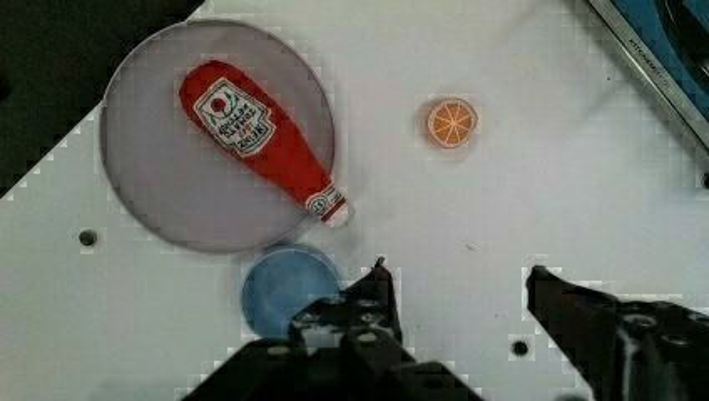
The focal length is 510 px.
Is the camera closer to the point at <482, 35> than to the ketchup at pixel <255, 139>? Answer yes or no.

No.

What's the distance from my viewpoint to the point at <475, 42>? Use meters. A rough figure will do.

Around 0.57 m.

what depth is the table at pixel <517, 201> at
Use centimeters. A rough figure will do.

Around 56 cm.

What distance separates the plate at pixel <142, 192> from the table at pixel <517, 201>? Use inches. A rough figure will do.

Around 15 in.

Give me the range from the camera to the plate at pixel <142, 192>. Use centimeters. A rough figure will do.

Around 52 cm.

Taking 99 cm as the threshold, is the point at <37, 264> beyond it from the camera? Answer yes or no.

No.

